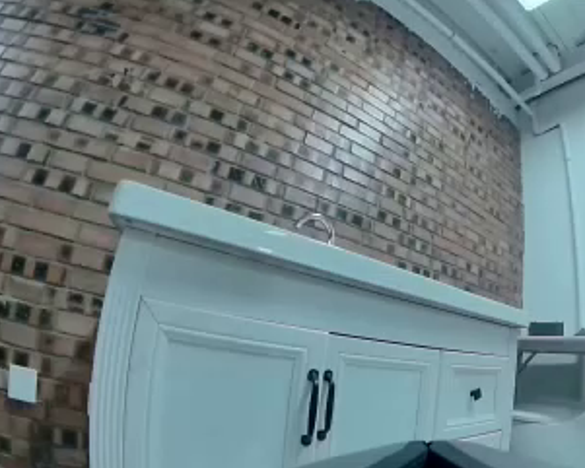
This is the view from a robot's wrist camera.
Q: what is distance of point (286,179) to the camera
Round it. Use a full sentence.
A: The distance between the lens and point (286,179) is 109 cm.
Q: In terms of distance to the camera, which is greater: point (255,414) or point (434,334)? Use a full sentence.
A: Between point (255,414) and point (434,334), the object deeper in the scene is point (434,334).
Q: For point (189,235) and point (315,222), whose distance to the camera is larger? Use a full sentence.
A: When point (189,235) and point (315,222) are compared by camera distance, the farther is point (315,222).
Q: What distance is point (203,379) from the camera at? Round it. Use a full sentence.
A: The estimated depth of point (203,379) from the camera is 44 cm.
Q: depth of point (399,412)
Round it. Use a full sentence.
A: From the viewpoint of this photo, point (399,412) is 50 cm away.
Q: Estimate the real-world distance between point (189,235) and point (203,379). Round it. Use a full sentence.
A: Measured point to point, point (189,235) and point (203,379) are 21 cm apart.
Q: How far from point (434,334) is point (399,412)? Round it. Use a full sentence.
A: The distance from point (399,412) to point (434,334) is 19 cm.
